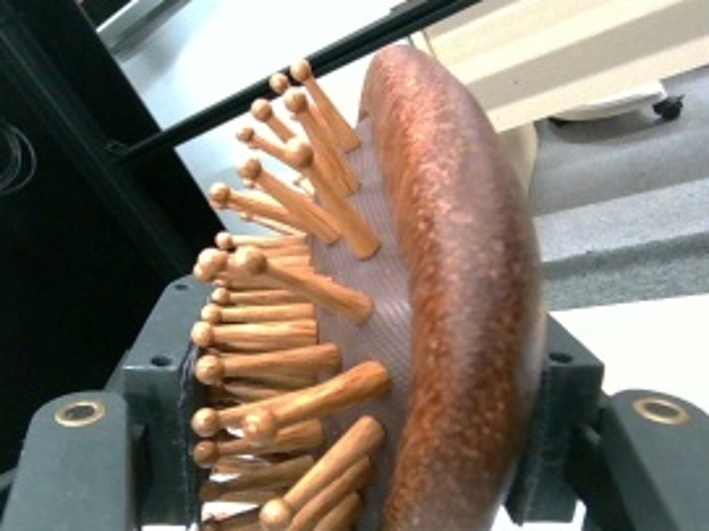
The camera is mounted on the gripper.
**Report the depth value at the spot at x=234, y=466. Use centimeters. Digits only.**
8

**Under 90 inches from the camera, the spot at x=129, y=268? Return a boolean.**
True

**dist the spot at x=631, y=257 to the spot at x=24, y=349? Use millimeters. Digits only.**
1385

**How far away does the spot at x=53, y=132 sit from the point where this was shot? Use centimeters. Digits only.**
128

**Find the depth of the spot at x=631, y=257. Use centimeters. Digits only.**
131

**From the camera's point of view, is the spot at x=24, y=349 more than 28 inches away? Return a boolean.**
True

